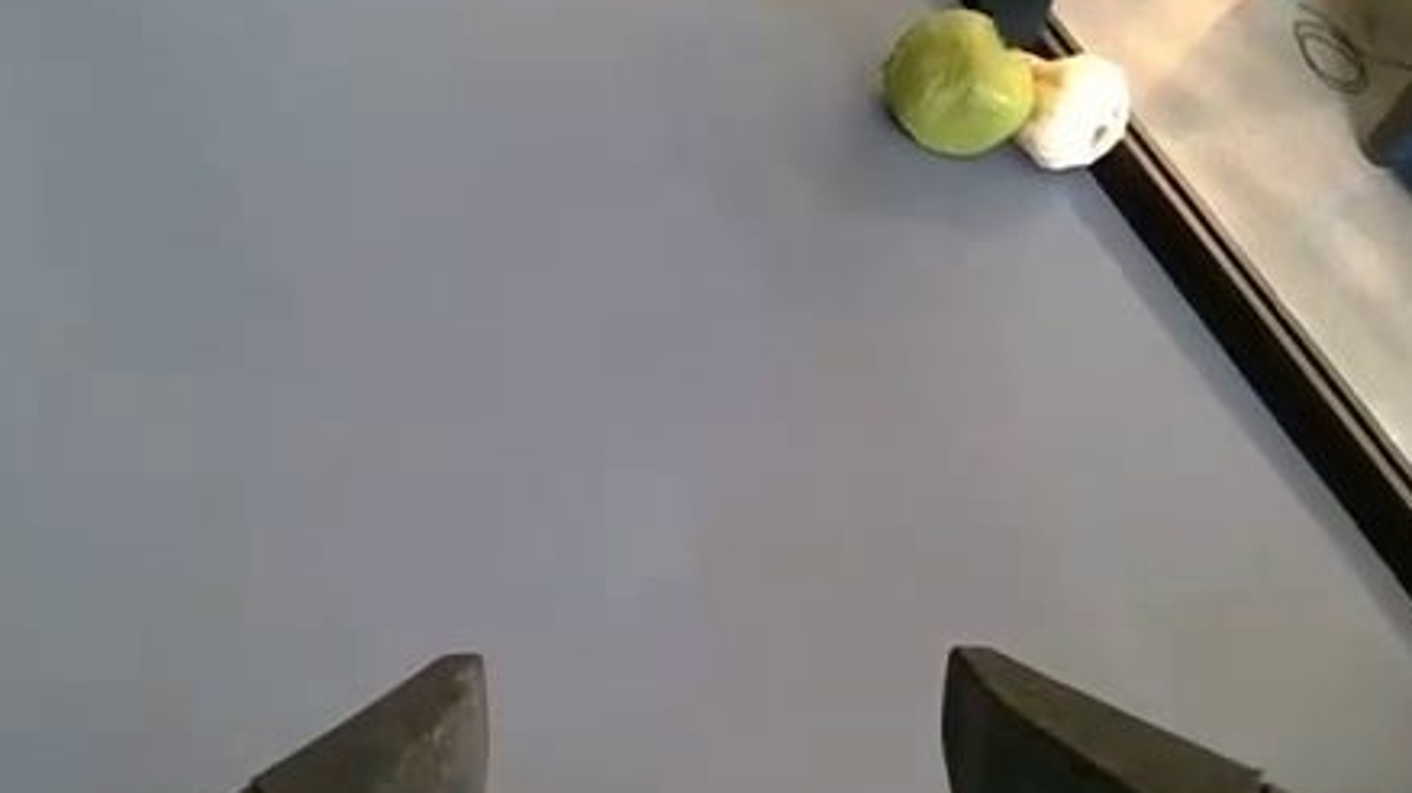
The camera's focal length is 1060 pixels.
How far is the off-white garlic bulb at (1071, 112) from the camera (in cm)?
39.5
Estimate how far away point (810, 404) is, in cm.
34.2
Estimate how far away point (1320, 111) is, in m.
2.440
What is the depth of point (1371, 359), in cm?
203.1
